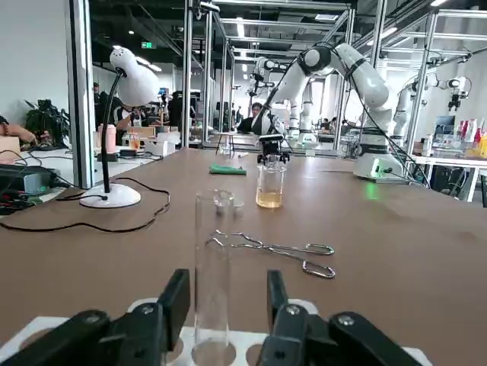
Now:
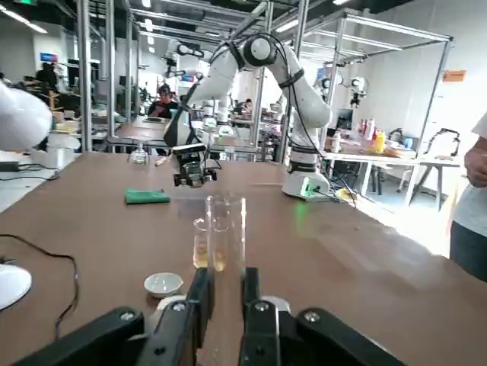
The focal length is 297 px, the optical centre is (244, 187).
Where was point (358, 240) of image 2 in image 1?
[423, 205]
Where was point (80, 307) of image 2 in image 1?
[170, 211]
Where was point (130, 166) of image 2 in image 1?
[217, 156]
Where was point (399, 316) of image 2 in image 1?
[443, 245]
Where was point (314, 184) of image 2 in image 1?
[385, 166]
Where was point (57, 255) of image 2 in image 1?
[158, 190]
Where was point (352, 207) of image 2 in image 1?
[427, 187]
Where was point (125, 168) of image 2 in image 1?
[213, 157]
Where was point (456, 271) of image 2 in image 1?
out of view
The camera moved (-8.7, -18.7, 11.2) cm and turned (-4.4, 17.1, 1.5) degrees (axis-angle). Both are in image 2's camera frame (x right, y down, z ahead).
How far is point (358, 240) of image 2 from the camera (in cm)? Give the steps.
Match in image 1: (423, 205)
Lens distortion: small
With the camera's turn undone = (423, 205) rotated by (4.4, -17.1, -1.5) degrees = (318, 178)
Parallax in y = 178 - 240 = -62 px
Pixels from centre = 178 - 187 = -9 px
Depth = (focal length * move down - pixels from centre * move ahead) / parallax = (297 * (-18.7) - (-9) * 11.2) / (-62) = (-5553.9 - (-100.8)) / (-62) = -5453.1 / (-62) = 88.0 cm
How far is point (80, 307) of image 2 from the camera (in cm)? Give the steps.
Match in image 1: (170, 211)
Lens distortion: small
With the camera's turn undone = (170, 211) rotated by (4.4, -17.1, -1.5) degrees = (66, 193)
Parallax in y = 193 - 307 = -114 px
Pixels from centre = 193 - 187 = 6 px
Depth = (focal length * move down - pixels from centre * move ahead) / parallax = (297 * (-18.7) - 6 * 11.2) / (-114) = (-5553.9 - 67.2) / (-114) = -5621.1 / (-114) = 49.3 cm
